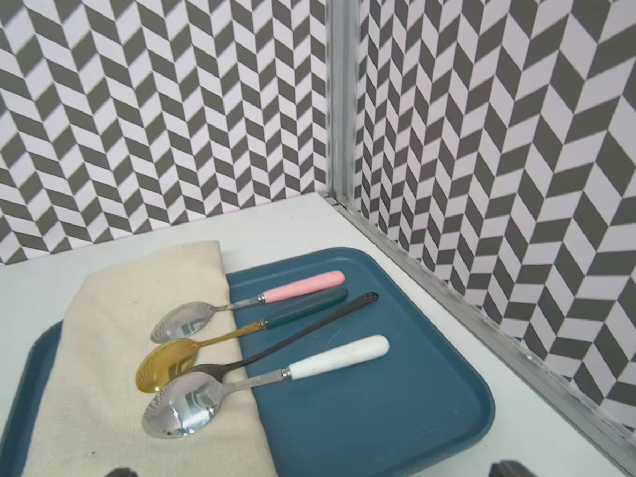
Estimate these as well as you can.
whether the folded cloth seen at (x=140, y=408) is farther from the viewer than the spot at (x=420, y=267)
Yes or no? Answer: no
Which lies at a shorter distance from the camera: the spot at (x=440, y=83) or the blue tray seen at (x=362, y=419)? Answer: It looks like the blue tray seen at (x=362, y=419) is nearer.
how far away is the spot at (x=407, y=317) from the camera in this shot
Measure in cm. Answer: 33.5 cm, roughly.
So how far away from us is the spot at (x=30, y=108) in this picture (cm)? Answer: I'd estimate 39.5 cm.
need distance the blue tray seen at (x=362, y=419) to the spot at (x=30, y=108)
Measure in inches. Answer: Close to 18.5 in.
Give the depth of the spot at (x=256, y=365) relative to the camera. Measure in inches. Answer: About 10.9 in.
